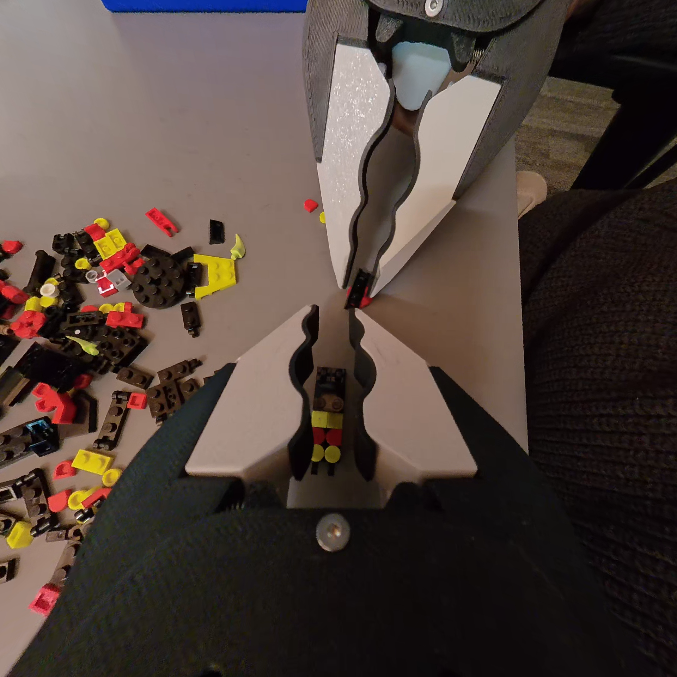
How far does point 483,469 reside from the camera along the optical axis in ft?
0.212

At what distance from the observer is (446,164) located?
122mm

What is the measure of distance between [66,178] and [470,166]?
25.7 centimetres

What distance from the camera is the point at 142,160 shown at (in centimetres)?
20.4

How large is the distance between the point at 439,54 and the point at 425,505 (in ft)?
0.545

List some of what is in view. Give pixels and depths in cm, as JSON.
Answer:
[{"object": "striped build", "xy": [328, 421], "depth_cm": 14.3}, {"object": "table", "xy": [183, 128], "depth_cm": 21.7}, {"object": "round black plate", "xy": [159, 282], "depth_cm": 16.9}]

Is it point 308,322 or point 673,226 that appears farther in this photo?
point 673,226

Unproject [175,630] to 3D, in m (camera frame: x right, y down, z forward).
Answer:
(-0.023, 0.041, 0.040)

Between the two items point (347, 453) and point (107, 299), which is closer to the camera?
point (347, 453)

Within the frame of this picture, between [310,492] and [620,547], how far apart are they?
122mm

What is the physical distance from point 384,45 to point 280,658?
17.3cm

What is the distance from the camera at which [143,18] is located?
0.842ft

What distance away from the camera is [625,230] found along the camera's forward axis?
157 millimetres

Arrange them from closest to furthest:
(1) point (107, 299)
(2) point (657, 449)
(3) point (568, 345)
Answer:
(2) point (657, 449) → (3) point (568, 345) → (1) point (107, 299)

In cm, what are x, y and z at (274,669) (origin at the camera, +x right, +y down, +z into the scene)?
(-0.8, 4.3, 3.7)

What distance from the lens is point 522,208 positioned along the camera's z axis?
22.0cm

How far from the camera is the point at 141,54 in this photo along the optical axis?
241 mm

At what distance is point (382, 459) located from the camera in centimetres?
6.9
